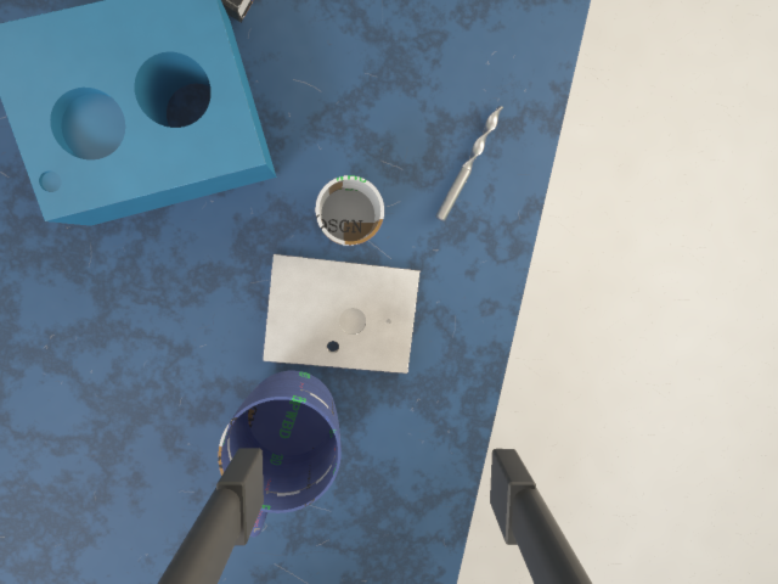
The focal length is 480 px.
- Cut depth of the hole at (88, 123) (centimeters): 1.4
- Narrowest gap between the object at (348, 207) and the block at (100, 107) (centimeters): 4.4
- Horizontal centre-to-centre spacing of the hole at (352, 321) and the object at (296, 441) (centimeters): 10.1
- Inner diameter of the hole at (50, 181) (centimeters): 1.5
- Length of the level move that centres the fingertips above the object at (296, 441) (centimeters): 9.9
